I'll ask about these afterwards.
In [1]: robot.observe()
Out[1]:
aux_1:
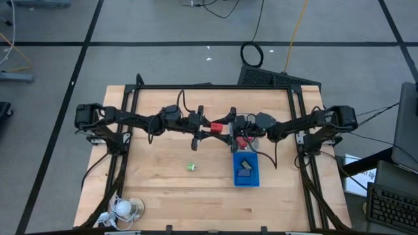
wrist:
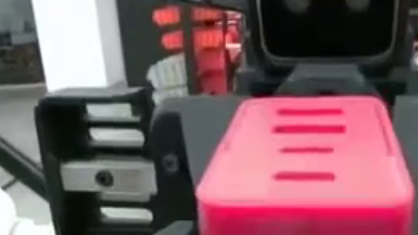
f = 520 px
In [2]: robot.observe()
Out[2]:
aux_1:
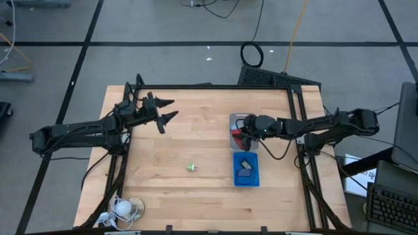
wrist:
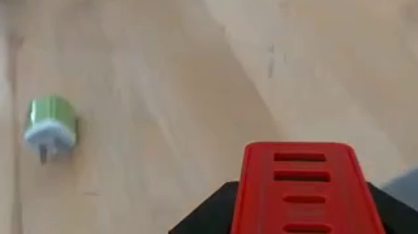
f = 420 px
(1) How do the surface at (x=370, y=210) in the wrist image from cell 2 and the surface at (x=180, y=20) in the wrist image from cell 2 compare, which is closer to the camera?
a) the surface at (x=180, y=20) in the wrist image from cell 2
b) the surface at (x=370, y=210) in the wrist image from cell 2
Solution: b)
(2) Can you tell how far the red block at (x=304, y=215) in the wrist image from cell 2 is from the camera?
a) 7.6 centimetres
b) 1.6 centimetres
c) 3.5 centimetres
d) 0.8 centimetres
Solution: a)
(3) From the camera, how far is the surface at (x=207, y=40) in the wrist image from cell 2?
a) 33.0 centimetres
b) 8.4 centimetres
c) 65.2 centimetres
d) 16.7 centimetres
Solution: a)
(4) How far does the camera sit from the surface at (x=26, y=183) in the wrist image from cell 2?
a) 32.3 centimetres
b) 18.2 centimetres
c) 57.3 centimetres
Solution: a)
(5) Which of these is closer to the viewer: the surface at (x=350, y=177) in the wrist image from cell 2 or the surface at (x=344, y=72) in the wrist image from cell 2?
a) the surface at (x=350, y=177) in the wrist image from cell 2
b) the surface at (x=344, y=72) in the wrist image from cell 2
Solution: a)
